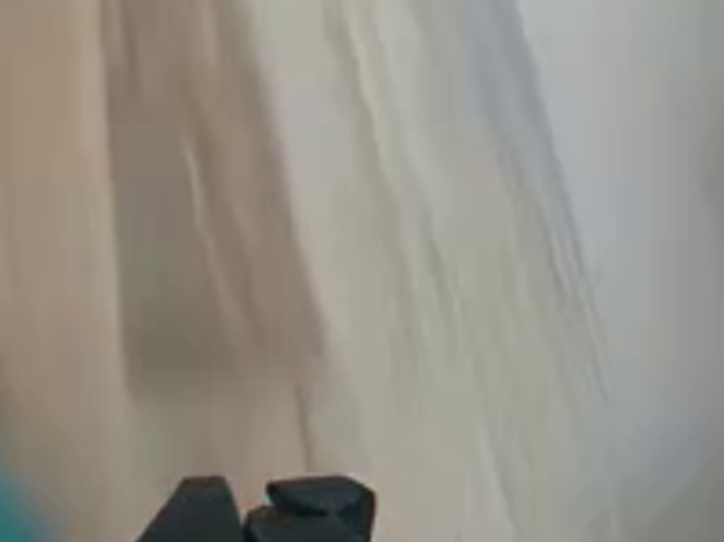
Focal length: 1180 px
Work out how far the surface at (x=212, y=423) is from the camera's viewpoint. The surface at (x=212, y=423) sits about 0.224 m away.
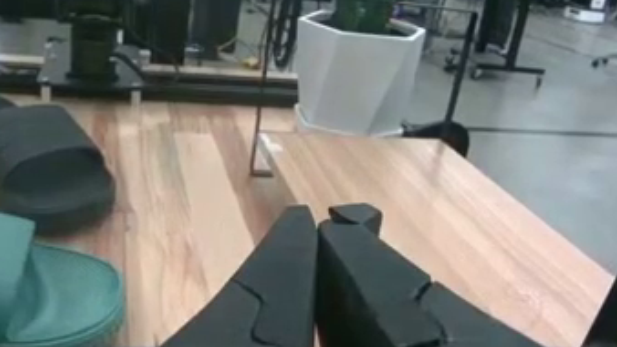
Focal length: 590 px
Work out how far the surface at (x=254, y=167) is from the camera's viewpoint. The surface at (x=254, y=167) sits about 0.607 m away.
